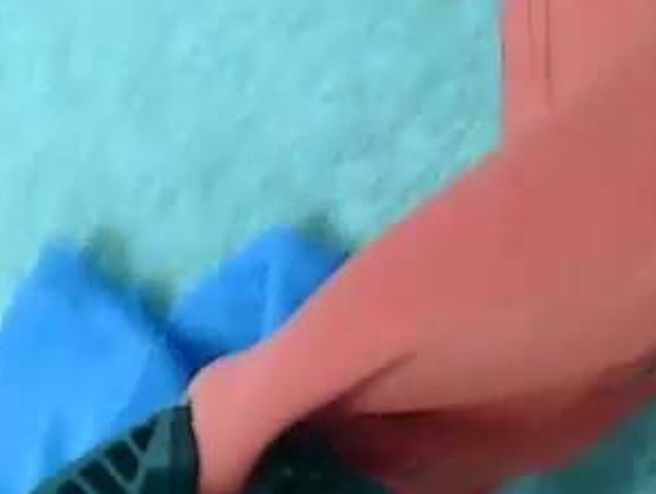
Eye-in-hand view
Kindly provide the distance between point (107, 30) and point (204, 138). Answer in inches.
around 3 inches

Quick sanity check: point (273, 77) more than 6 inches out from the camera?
yes

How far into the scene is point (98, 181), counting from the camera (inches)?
around 15 inches

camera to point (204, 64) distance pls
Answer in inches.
around 15 inches

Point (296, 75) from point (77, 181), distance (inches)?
around 4 inches

